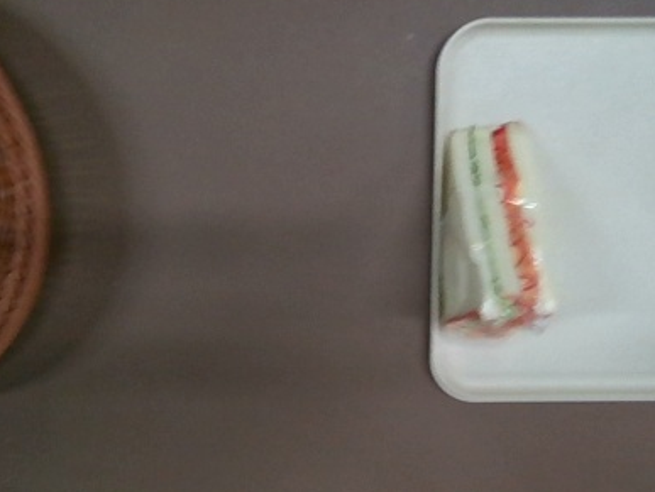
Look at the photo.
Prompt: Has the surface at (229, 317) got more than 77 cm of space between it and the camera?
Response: no

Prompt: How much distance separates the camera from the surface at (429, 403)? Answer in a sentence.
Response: The surface at (429, 403) has a depth from the camera of 49 cm.

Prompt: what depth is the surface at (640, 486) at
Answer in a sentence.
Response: The surface at (640, 486) appears at a camera distance of 49 cm.

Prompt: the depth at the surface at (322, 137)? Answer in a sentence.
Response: The z-distance from the camera to the surface at (322, 137) is 46 cm.

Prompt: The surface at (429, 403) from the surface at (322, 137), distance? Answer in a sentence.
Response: Measured in 3D, the distance from the surface at (429, 403) to the surface at (322, 137) is 21 cm.

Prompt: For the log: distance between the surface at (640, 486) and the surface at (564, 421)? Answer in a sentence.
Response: In the real scene, the surface at (640, 486) and the surface at (564, 421) are separated by 8 cm, point to point.

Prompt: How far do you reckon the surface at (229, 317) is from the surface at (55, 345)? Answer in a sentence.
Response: The Euclidean distance from the surface at (229, 317) to the surface at (55, 345) measures 13 cm.

